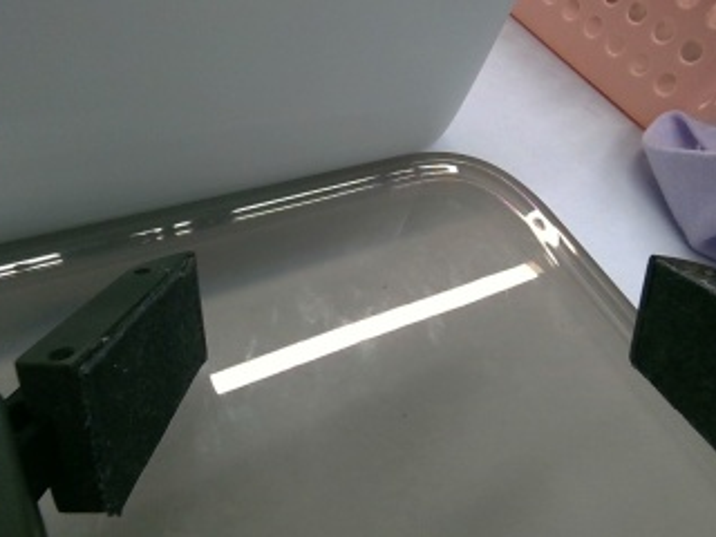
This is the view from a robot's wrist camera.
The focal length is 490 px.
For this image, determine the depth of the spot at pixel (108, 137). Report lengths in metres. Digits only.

0.105

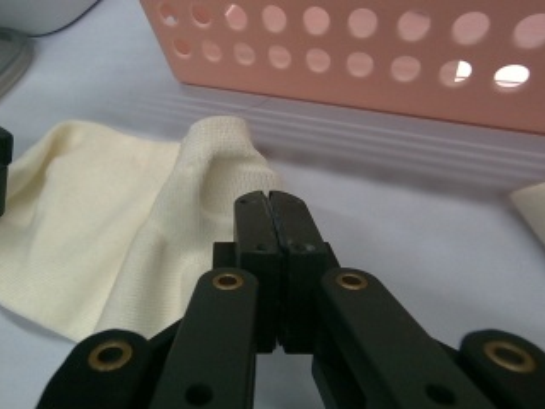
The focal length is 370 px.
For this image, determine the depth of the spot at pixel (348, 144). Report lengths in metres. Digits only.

0.140

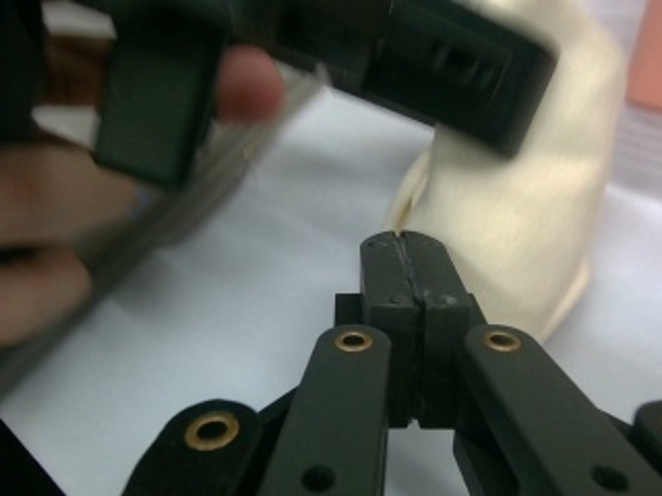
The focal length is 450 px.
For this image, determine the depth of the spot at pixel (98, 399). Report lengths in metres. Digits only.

0.130

